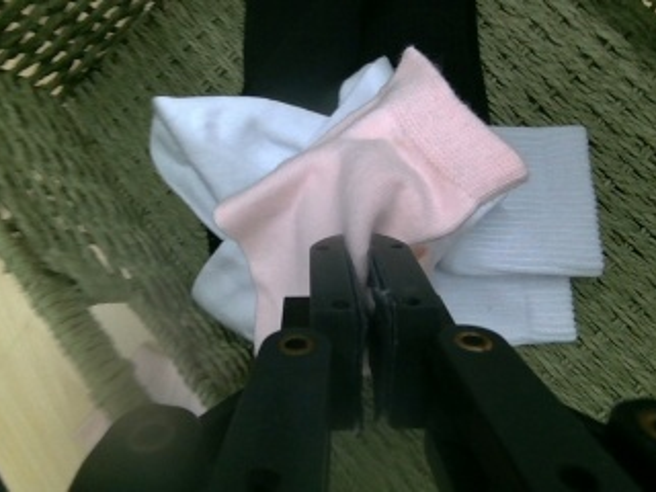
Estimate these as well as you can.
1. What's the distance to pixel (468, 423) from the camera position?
6.1 cm
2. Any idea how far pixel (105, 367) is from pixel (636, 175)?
23.5 cm
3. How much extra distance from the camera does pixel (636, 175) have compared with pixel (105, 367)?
8.0 cm
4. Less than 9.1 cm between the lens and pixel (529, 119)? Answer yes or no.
No
